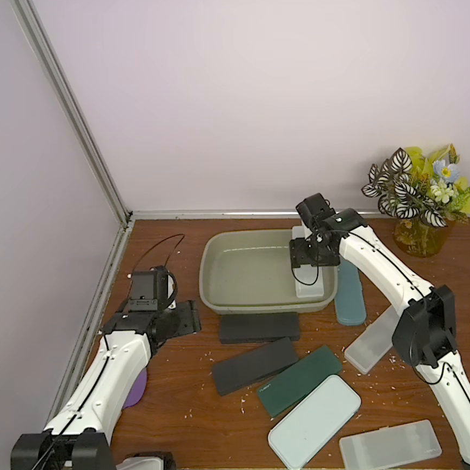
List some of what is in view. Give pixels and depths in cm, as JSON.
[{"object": "dark grey flat pencil case", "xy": [254, 327], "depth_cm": 98.7}, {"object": "dark green pencil case", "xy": [299, 379], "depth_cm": 88.4}, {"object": "flower plant in glass vase", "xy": [425, 199], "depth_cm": 92.1}, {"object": "translucent white pencil case front", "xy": [396, 444], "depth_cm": 79.9}]
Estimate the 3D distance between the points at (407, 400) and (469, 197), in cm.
49.7
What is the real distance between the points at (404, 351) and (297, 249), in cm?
34.3
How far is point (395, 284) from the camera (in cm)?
65.6
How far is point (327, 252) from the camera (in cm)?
81.9
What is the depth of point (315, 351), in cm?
92.8
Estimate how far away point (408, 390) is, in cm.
88.2
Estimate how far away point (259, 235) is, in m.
1.181
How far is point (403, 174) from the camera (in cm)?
95.8
